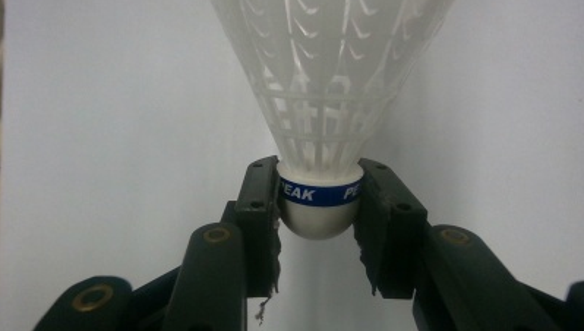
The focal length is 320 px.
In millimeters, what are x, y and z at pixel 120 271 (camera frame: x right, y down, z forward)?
(-88, 54, 160)

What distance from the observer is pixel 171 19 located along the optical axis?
0.540 ft

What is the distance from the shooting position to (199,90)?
0.544ft

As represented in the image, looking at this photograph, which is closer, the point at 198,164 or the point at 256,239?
the point at 256,239

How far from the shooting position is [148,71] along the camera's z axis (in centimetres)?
16.3

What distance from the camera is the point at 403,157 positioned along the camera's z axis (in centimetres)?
17.9

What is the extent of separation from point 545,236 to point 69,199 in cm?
26.5

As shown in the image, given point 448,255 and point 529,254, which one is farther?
point 529,254

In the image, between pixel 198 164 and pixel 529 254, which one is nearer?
pixel 198 164

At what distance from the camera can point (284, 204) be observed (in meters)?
0.079

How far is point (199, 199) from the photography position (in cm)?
16.5

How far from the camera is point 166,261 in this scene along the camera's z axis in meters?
0.163

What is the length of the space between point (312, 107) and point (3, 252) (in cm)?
18.2

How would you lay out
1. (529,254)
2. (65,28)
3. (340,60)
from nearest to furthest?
(340,60), (65,28), (529,254)

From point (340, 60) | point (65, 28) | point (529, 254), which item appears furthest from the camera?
point (529, 254)

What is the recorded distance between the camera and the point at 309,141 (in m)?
0.067

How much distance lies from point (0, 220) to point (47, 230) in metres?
0.022

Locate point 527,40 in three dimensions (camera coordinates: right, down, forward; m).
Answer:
(0.138, -0.074, 0.189)

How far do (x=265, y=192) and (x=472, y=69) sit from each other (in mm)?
167

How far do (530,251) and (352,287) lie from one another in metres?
0.109

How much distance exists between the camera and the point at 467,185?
0.183 metres

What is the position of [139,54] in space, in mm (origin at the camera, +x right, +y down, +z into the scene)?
(-79, -57, 163)

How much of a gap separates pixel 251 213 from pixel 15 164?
157 mm
